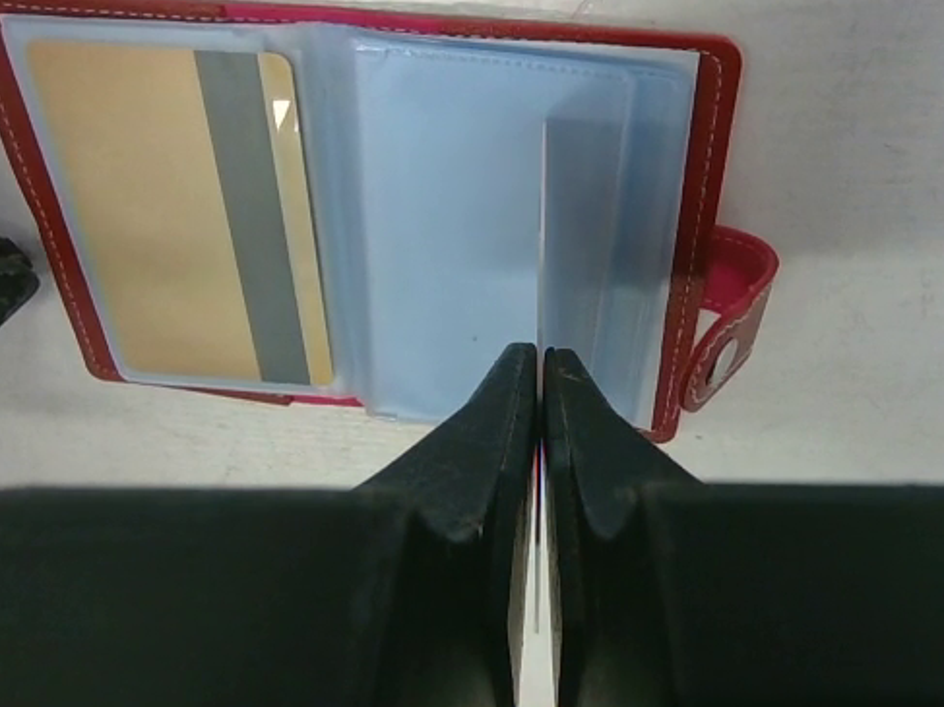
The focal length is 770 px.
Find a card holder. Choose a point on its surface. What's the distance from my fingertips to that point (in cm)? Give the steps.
Where the fingertips would meet: at (539, 361), depth ≈ 14.9 cm
Card holder: at (318, 204), depth ≈ 16.5 cm
Forward = object depth - fingertip depth = 16.5 - 14.9 = 1.6 cm
Right of the fingertips ≈ -4.8 cm
Down from the fingertips ≈ -3.2 cm
Distance = sqrt(forward^2 + right^2 + down^2) = sqrt(1.6^2 + (-4.8)^2 + (-3.2)^2) = 6.0 cm
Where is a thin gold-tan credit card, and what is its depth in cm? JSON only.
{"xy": [177, 146], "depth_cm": 16.2}
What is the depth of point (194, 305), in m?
0.18
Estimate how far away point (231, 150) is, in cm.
16.1
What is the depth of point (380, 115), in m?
0.15
